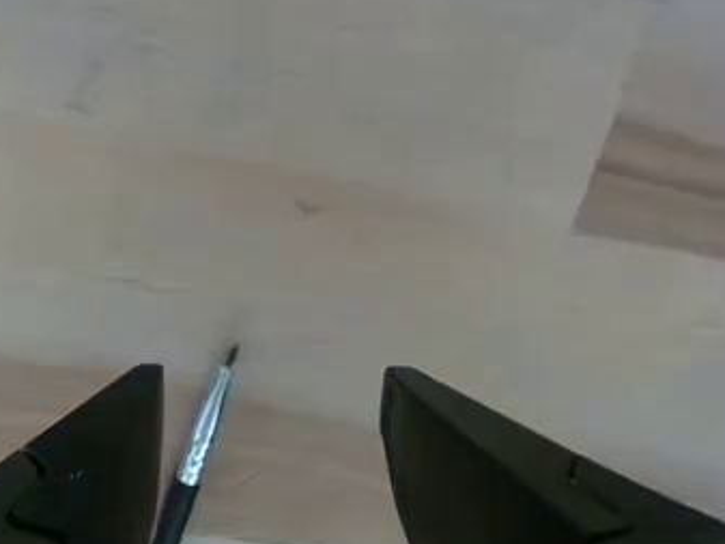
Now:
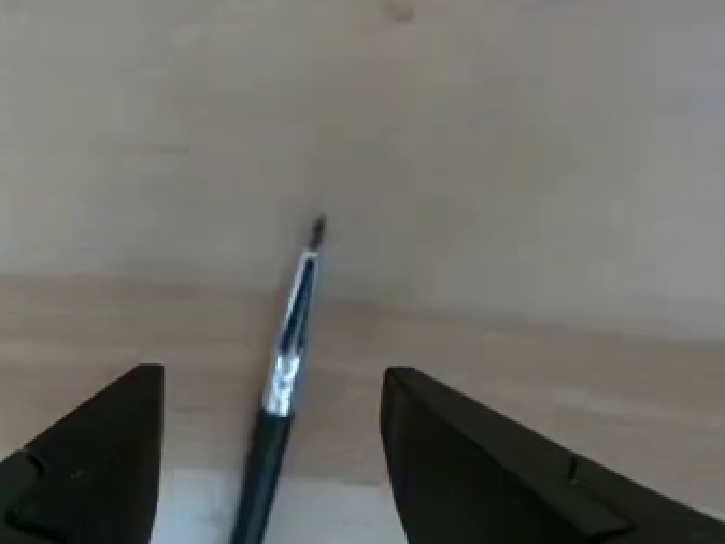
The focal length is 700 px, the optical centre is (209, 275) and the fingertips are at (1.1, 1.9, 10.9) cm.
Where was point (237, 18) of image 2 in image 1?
[188, 195]
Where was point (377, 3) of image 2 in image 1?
[292, 199]
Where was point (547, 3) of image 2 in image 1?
[413, 217]
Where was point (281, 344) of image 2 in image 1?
[196, 431]
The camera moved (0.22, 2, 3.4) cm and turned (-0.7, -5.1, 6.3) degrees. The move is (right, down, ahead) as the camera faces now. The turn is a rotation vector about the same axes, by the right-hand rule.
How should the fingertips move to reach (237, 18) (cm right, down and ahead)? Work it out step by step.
Match in image 1: (188, 195)
Lens distortion: small
Without the rotation = (188, 195) rotated by (0.7, 5.1, -6.3) degrees = (241, 186)
Shift in y = 186 - 18 = 168 px
Pixels from centre = 186 - 275 = -89 px
Depth = (focal length · move down - pixels from centre · move ahead) / shift = (700 · 2 - (-89) · 3.4) / 168 = (1400 - (-302.6)) / 168 = 1702.6 / 168 = 10.1 cm
Right of the camera = (x - centre x) · depth / focal length = (237 - 209) · 10.1 / 700 = 0.4 cm
Down from the camera = (y - centre y) · depth / focal length = (18 - 275) · 10.1 / 700 = -3.7 cm
From the fingertips = (right, down, depth) - fingertips = (0.4, -3.7, 10.1) - (1.1, 1.9, 10.9) = (-0.7, -5.6, -0.8) cm
Is that point where the fingertips would close? no
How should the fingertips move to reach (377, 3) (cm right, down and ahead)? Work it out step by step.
Match in image 1: (292, 199)
Lens distortion: small
Without the rotation = (292, 199) rotated by (0.7, 5.1, -6.3) degrees = (347, 177)
Shift in y = 177 - 3 = 174 px
Pixels from centre = 177 - 275 = -98 px
Depth = (focal length · move down - pixels from centre · move ahead) / shift = (700 · 2 - (-98) · 3.4) / 174 = (1400 - (-333.2)) / 174 = 1733.2 / 174 = 10.0 cm
Right of the camera = (x - centre x) · depth / focal length = (377 - 209) · 10.0 / 700 = 2.4 cm
Down from the camera = (y - centre y) · depth / focal length = (3 - 275) · 10.0 / 700 = -3.9 cm
From the fingertips = (right, down, depth) - fingertips = (2.4, -3.9, 10.0) - (1.1, 1.9, 10.9) = (1.3, -5.8, -0.9) cm
Is that point where the fingertips would close? no
